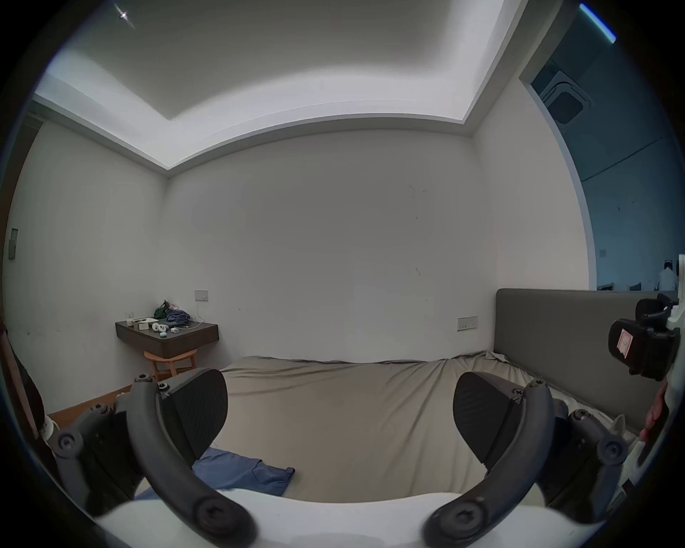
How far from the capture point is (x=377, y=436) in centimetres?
59.9

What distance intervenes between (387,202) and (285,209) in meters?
0.77

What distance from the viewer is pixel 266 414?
0.73 metres

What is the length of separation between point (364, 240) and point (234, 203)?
3.747 ft

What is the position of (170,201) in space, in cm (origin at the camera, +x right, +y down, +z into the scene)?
(-192.1, -81.6, 162.2)

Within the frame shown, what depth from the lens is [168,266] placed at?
1588mm

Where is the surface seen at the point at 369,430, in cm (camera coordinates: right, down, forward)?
(10.5, 61.4, 64.5)

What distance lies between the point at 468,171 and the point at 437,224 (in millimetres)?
591

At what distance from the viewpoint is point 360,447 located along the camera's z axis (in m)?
0.55

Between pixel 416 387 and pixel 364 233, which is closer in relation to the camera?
pixel 416 387

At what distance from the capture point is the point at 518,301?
3.197 feet

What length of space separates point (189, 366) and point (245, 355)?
521mm

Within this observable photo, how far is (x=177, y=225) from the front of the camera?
159.0 centimetres

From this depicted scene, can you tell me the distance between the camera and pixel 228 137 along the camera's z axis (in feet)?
4.61

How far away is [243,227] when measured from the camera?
58.92 inches

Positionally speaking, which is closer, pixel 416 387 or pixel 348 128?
pixel 416 387

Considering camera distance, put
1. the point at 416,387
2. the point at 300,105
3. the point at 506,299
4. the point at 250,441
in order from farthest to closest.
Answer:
the point at 300,105 > the point at 506,299 > the point at 416,387 > the point at 250,441

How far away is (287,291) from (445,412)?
1.24 meters

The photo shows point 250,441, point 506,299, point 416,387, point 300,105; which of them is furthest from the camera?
point 300,105

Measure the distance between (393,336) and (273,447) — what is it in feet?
3.42

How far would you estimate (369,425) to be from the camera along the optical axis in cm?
67.6

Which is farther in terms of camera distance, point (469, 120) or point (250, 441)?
point (469, 120)

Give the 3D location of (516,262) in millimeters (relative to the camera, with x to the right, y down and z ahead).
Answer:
(1189, -84, 1056)
